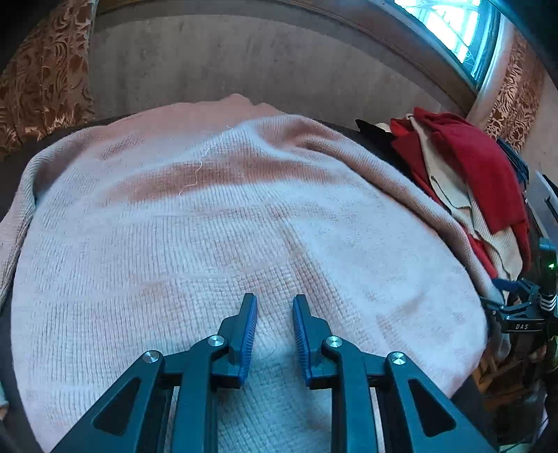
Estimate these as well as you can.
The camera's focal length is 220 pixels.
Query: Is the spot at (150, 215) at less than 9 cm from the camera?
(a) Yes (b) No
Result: (b)
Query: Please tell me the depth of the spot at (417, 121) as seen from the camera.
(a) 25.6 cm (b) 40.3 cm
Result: (b)
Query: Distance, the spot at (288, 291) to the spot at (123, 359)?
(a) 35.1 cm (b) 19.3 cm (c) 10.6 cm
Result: (c)
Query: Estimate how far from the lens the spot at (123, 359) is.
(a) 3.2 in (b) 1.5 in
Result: (a)
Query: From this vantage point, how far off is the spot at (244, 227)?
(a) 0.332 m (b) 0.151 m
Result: (b)
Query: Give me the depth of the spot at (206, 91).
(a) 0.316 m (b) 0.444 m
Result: (b)
